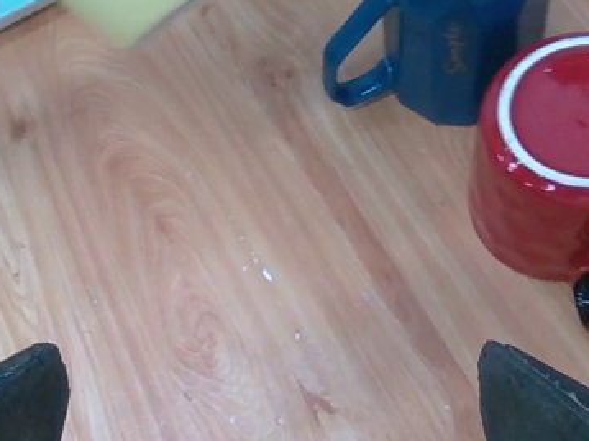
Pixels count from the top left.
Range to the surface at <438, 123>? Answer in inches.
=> ~15.4 inches
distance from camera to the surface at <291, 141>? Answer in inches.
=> ~16.1 inches
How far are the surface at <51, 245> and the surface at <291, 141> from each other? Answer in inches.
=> ~6.0 inches
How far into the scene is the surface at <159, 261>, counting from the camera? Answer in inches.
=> ~15.5 inches
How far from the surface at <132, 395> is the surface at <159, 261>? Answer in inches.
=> ~3.0 inches
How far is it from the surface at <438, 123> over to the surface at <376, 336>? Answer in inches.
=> ~4.8 inches
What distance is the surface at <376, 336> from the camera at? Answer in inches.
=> ~13.9 inches
